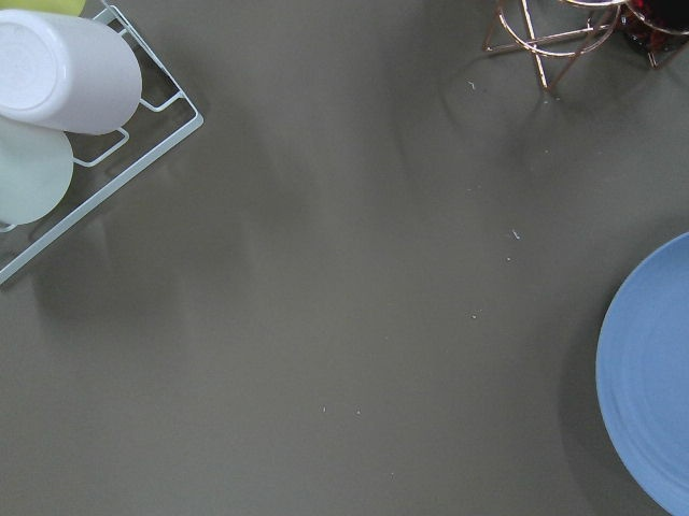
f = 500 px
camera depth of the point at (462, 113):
40.9 cm
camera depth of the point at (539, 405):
37.9 cm
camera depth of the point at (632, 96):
40.1 cm
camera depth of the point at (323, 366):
39.4 cm
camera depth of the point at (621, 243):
38.9 cm
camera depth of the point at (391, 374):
38.9 cm
